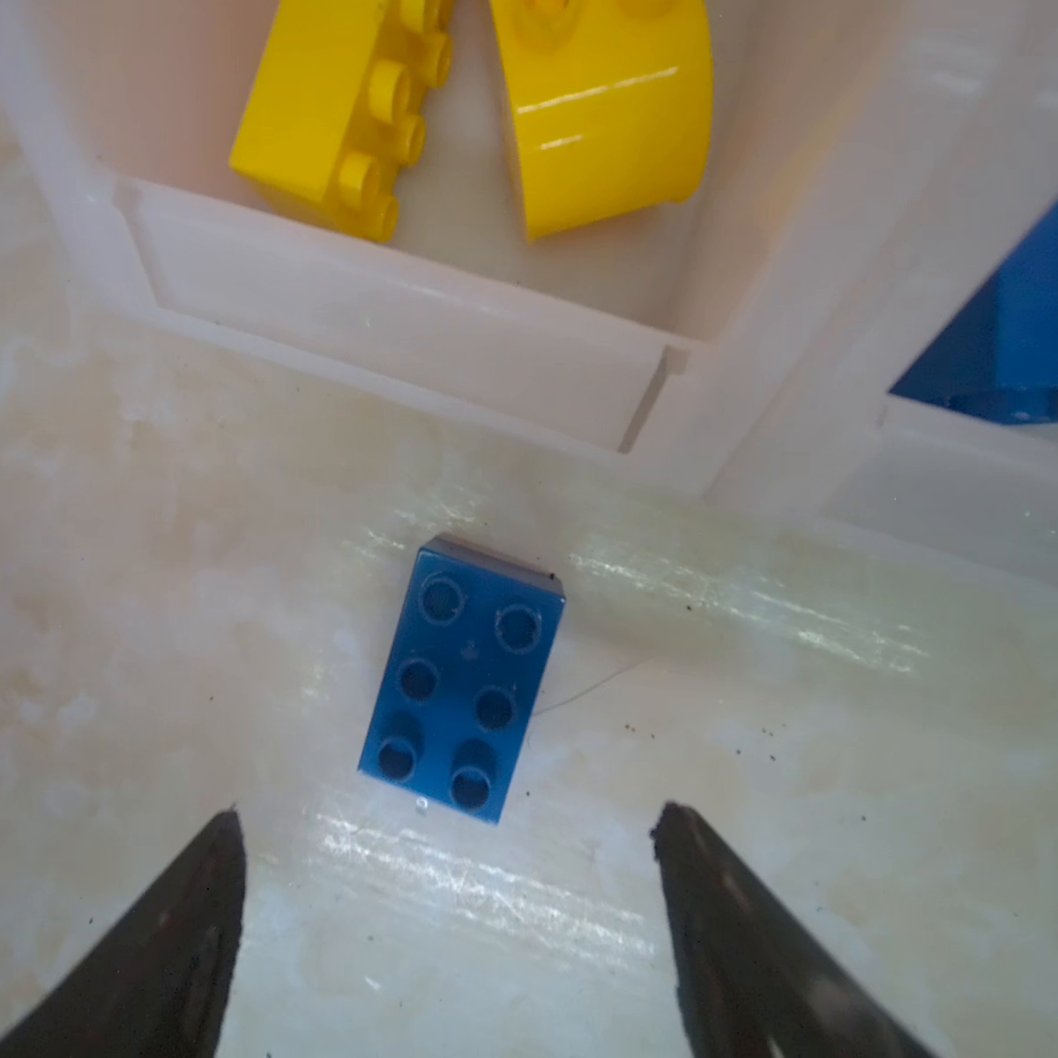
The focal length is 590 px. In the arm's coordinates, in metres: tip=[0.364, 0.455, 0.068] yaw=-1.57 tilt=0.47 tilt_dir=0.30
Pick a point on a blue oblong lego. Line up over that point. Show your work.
Blue oblong lego: at (463, 677)
Where the gripper would land: (463, 763)
Offset right in the image ~ 0.000 m
Offset up in the image ~ 0.017 m
Image right, in the arm's axes = (cos(yaw), sin(yaw)) = (cos(-1.57), sin(-1.57)) = (0.001, -1.000)
Image up, in the arm's axes = (-sin(yaw), cos(yaw)) = (1.000, 0.001)
Move = offset right * image right + offset up * image up = 0.000 * (0.001, -1.000) + 0.017 * (1.000, 0.001) = (0.017, 0.000) m
New position = tip + move = (0.364, 0.455) + (0.017, 0.000) = (0.381, 0.455) m
Length of the move = sqrt(0.017**2 + 0.000**2) = 0.017 m
Lined up before the move (within 0.02 m)? 0.017 < 0.02, so yes
